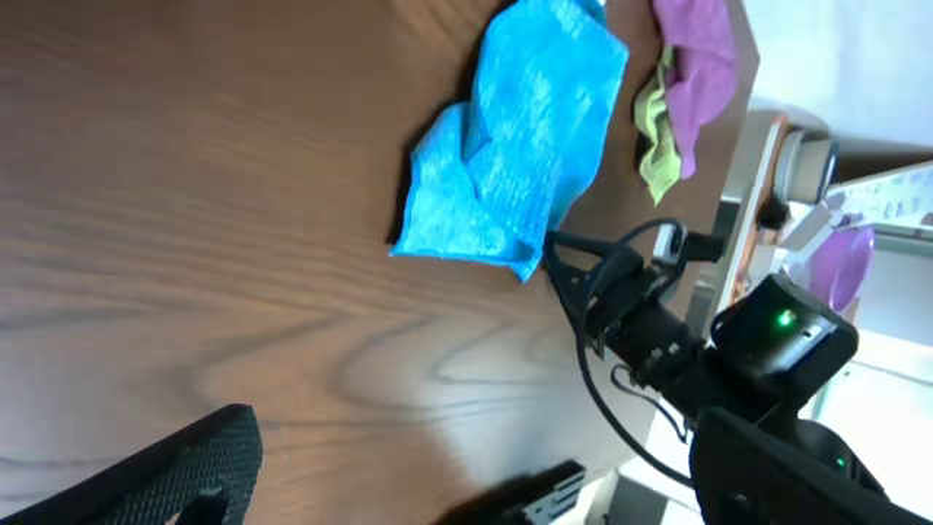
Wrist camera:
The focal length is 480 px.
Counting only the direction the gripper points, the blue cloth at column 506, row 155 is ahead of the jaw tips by 28.4 cm.
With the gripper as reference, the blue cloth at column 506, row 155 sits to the right.
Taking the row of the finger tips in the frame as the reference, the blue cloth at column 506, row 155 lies above it.
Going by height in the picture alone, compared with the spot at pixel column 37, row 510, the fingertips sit higher.
